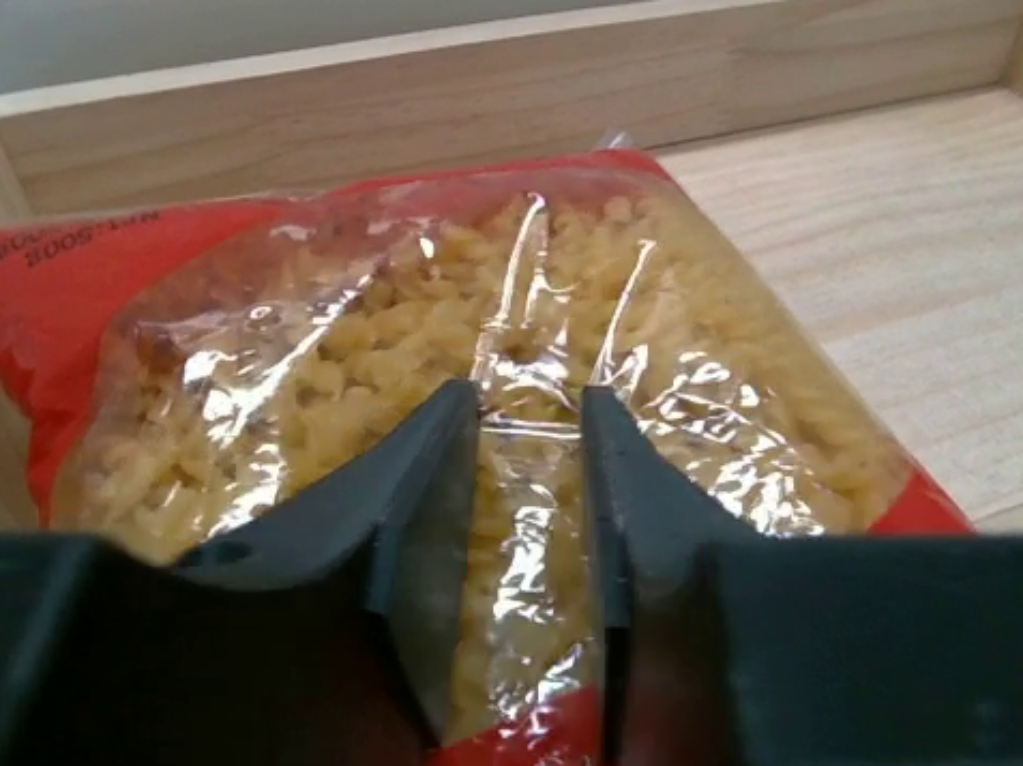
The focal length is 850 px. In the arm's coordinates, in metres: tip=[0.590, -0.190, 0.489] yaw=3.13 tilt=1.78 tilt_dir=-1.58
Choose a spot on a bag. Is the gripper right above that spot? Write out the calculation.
Bag: at (200, 355)
Going straight down, the gripper lands at: (524, 403)
Gap right in the picture ≈ -0.057 m
Gap up in the picture ≈ 0.004 m
Picture right, in the arm's axes = (cos(yaw), sin(yaw)) = (cos(3.13), sin(3.13)) = (-1.000, 0.012)
Picture up, in the arm's axes = (-sin(yaw), cos(yaw)) = (-0.012, -1.000)
Move = gap right * picture right + gap up * picture up = -0.057 * (-1.000, 0.012) + 0.004 * (-0.012, -1.000) = (0.057, -0.005) m
Goal = tip + move = (0.590, -0.190) + (0.057, -0.005) = (0.647, -0.195) m
Distance to move = sqrt(0.057^2 + (-0.005)^2) = 0.057 m
Lined up (within 0.02 m)? 0.057 >= 0.02, so no
